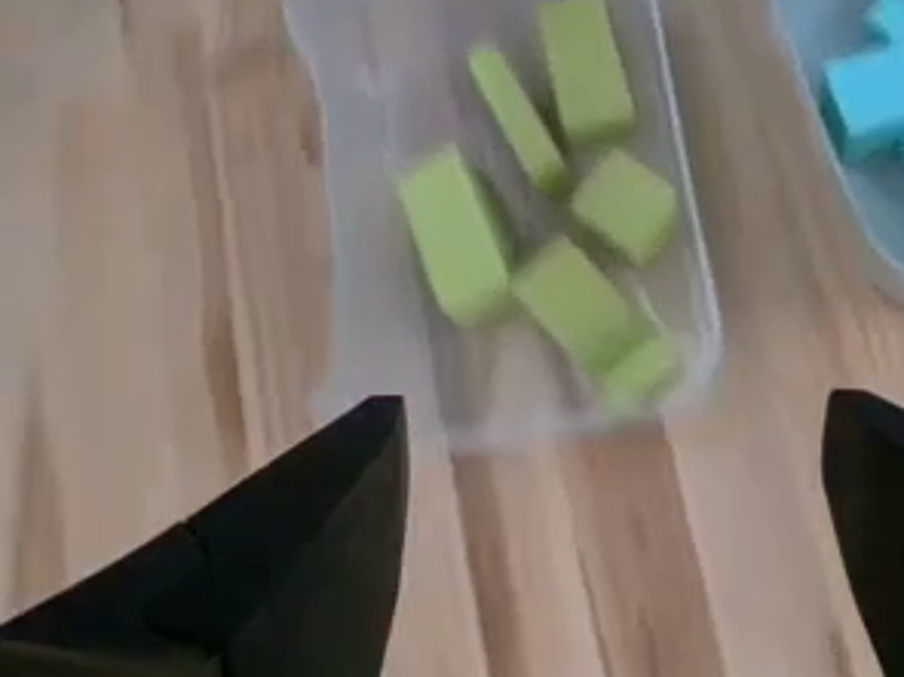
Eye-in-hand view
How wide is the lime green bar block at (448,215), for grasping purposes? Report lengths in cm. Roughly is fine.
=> ~3 cm.
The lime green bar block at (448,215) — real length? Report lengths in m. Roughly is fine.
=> ~0.07 m.
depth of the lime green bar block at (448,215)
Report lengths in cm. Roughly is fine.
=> ~39 cm.
